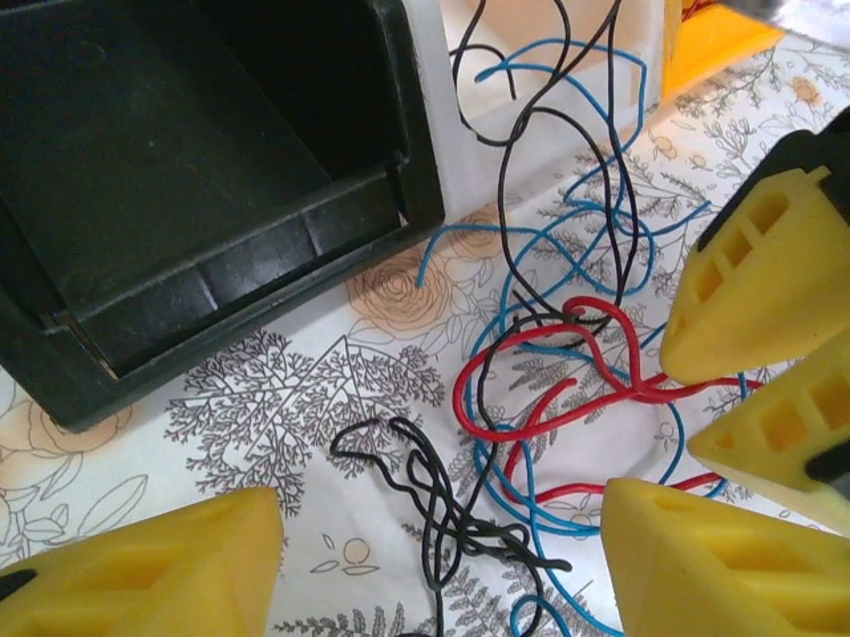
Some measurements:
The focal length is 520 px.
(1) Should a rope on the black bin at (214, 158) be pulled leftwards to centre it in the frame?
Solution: No.
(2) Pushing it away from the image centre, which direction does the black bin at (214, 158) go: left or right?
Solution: Left.
